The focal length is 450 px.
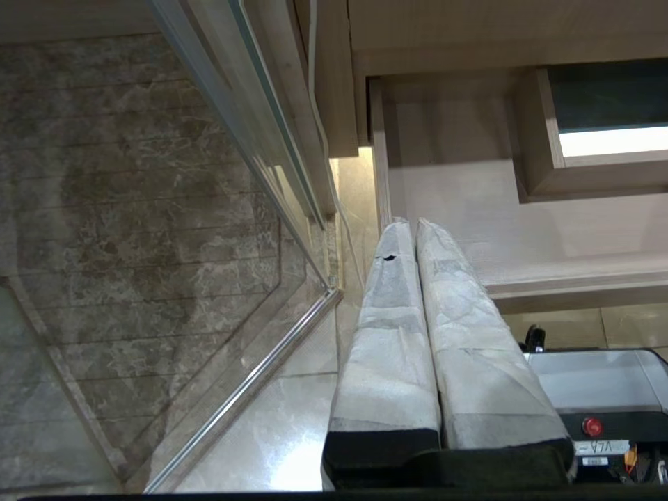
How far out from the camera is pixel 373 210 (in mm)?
984

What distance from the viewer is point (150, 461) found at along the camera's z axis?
0.824 metres

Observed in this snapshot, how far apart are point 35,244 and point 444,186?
2.673 feet

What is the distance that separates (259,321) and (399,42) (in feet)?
1.871

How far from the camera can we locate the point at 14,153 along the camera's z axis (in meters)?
1.011

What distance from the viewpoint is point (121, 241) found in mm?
945

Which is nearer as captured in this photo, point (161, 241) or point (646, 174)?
point (646, 174)

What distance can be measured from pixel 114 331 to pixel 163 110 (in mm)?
483

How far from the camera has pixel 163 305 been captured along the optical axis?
0.902 meters

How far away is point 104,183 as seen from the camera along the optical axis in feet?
3.229

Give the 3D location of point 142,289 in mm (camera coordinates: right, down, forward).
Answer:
(-378, 77, 913)

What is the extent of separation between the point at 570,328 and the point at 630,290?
0.444m

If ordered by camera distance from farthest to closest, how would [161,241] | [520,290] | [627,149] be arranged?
[161,241]
[627,149]
[520,290]

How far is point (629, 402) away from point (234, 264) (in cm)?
73.3

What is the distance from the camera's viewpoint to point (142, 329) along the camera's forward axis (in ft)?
2.915

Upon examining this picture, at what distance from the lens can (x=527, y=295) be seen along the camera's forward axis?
0.515 metres

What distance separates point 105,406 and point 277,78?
2.282 feet

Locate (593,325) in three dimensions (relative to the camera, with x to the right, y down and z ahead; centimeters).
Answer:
(54.3, 15.9, 90.9)

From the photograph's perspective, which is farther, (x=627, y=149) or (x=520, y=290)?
(x=627, y=149)

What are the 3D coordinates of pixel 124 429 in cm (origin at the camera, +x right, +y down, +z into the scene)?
(-38.1, 32.5, 84.0)

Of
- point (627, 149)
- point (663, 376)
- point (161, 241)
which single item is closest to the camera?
point (663, 376)

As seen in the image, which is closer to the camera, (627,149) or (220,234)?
(627,149)

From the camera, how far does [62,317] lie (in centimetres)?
90.3
